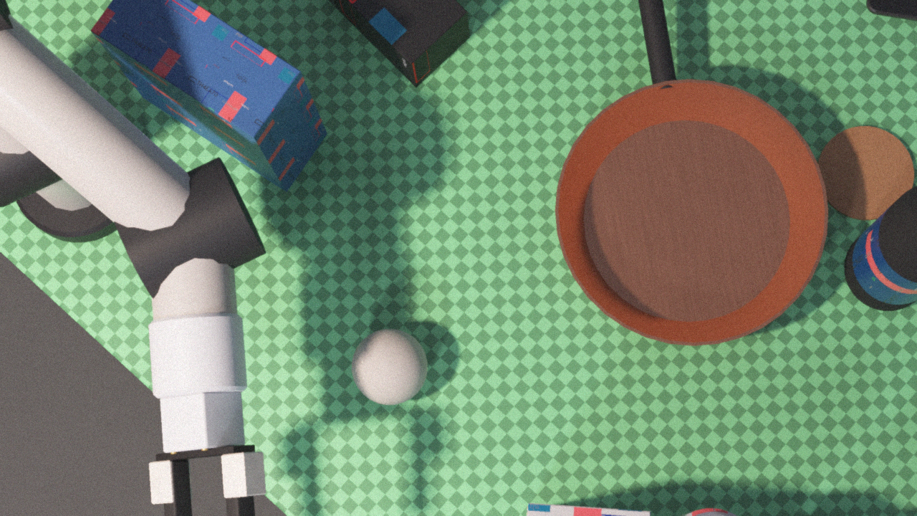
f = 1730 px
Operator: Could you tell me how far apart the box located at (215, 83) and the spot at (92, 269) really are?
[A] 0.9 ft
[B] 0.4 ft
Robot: [A]
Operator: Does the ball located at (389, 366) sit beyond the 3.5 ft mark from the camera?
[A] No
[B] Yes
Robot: [B]
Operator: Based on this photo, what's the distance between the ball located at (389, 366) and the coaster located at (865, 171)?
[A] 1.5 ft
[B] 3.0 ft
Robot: [A]
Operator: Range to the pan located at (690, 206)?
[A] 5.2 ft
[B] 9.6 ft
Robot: [A]
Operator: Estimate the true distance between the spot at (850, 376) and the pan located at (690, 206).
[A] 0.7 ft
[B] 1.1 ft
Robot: [A]
